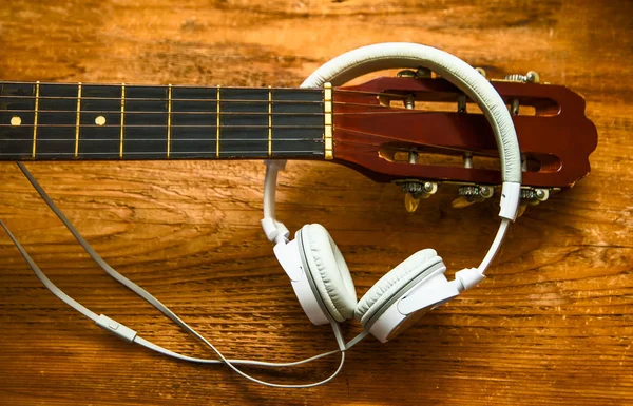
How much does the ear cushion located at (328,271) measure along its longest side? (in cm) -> Approx. 6.6 cm.
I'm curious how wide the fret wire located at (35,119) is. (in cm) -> Approx. 0.2 cm.
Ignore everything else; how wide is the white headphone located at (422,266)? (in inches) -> Approx. 6.4 in.
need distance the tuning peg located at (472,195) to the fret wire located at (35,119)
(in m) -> Approx. 0.299 m.
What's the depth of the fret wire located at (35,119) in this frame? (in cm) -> Approx. 61.2 cm.
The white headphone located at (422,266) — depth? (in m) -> Approx. 0.594 m.
